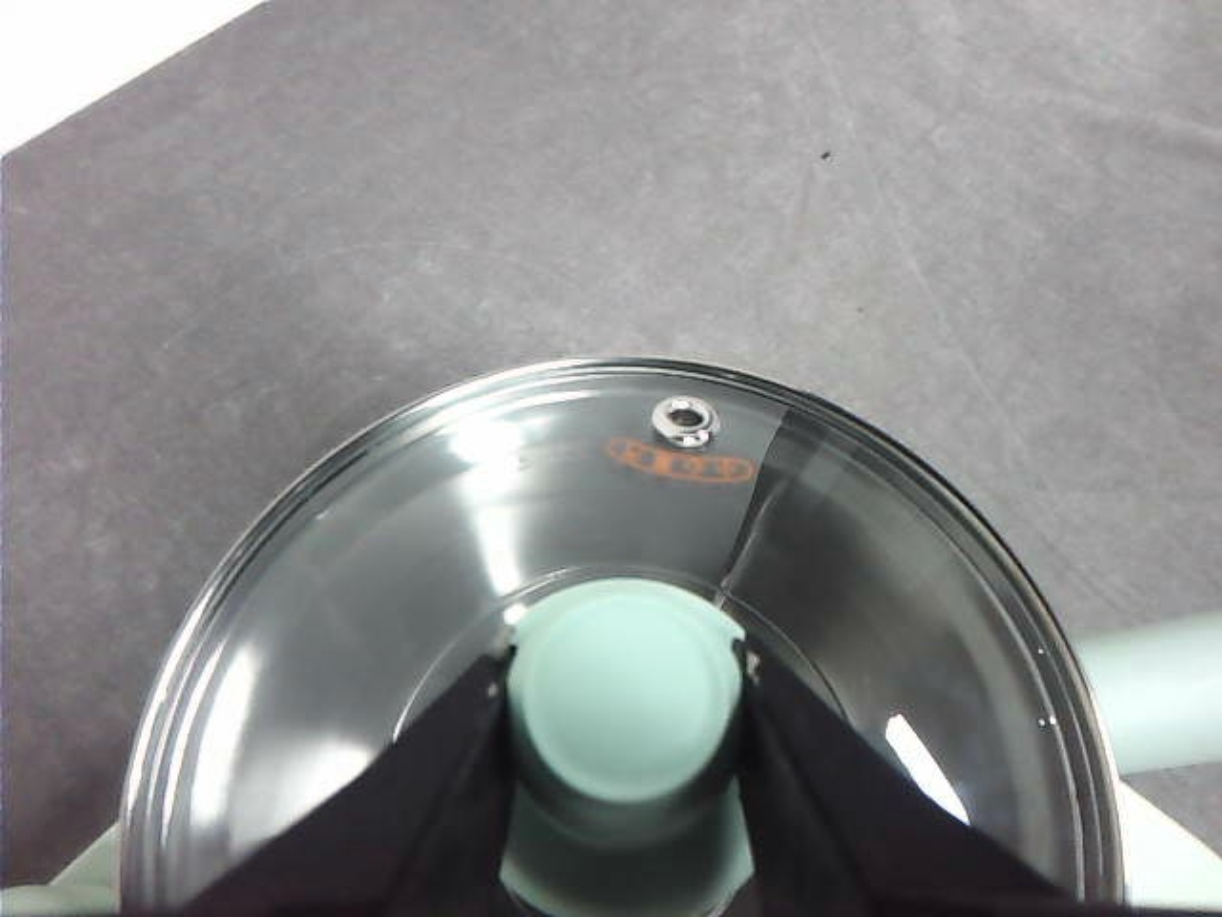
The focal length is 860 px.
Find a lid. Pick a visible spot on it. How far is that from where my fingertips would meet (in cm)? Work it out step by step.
Where the fingertips would meet: pixel (632, 667), depth ~ 12.3 cm
Lid: pixel (718, 488), depth ~ 18.6 cm
Forward = object depth - fingertip depth = 18.6 - 12.3 = 6.3 cm
Right of the fingertips ~ 1.9 cm
Down from the fingertips ~ -2.3 cm
Distance = sqrt(forward**2 + right**2 + down**2) = sqrt(6.3**2 + 1.9**2 + (-2.3)**2) = 7.0 cm
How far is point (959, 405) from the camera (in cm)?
34.8
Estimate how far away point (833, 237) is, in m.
0.387
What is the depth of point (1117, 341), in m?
0.364
